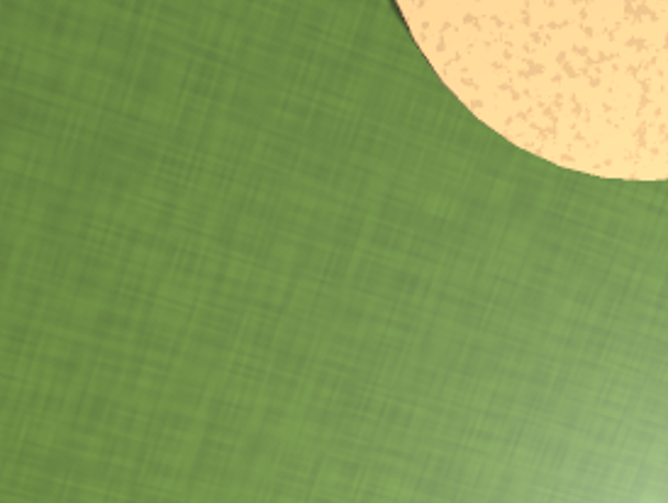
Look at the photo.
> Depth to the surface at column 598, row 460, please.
21.5cm
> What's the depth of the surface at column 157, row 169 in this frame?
20.0cm
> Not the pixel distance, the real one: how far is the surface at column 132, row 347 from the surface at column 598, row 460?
9.5cm
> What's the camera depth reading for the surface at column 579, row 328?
20.9cm
